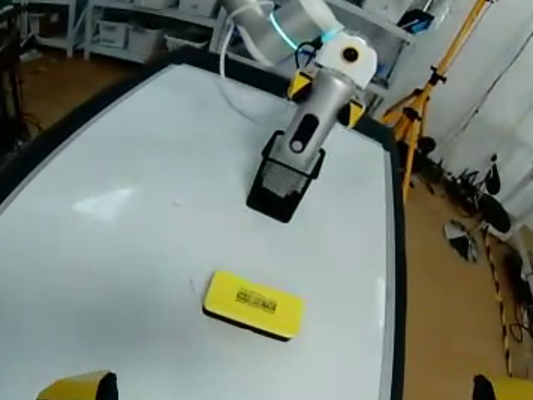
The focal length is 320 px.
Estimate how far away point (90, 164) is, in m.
0.399
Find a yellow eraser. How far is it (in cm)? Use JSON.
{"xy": [252, 306], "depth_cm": 34.0}
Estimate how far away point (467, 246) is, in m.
2.025
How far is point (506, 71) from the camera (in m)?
1.845
